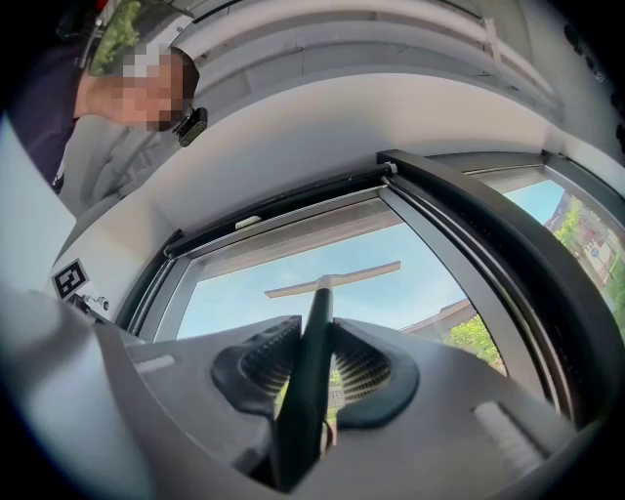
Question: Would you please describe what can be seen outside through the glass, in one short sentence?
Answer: Blue sky and some green foliage can be seen outside.

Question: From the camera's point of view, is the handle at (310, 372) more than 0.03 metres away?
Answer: yes

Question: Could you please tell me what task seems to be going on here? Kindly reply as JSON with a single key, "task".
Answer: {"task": "cleaning a window with a squeegee"}

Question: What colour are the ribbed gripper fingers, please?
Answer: Black

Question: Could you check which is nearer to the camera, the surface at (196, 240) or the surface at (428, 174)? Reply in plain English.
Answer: The surface at (428, 174) is closest.

